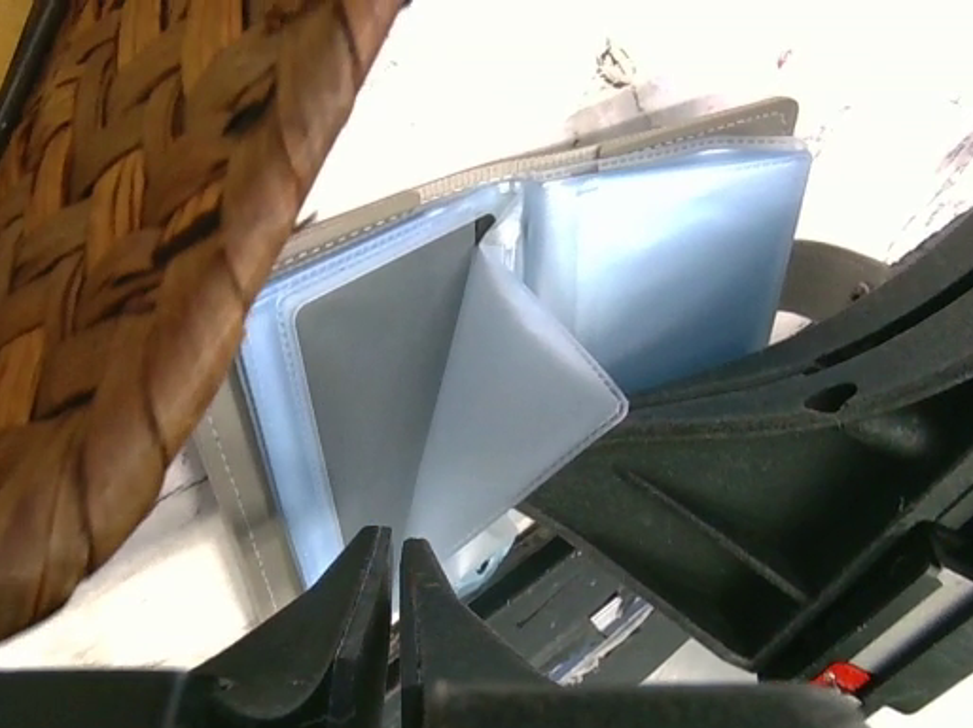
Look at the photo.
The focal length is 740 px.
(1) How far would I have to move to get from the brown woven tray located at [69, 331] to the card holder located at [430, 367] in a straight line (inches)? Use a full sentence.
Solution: The real-world distance between the brown woven tray located at [69, 331] and the card holder located at [430, 367] is approximately 4.3 in.
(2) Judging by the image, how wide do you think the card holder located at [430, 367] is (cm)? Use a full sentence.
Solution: The card holder located at [430, 367] is approximately 5.8 cm in width.
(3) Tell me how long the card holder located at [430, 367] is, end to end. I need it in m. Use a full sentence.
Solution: Taking its longest dimension, the card holder located at [430, 367] measures about 0.130 m.
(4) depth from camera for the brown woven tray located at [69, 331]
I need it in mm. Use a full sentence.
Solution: Along the camera's viewing axis, the brown woven tray located at [69, 331] is 59 mm out.
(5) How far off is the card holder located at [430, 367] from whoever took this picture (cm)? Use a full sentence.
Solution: The card holder located at [430, 367] appears at a camera distance of 16.2 cm.
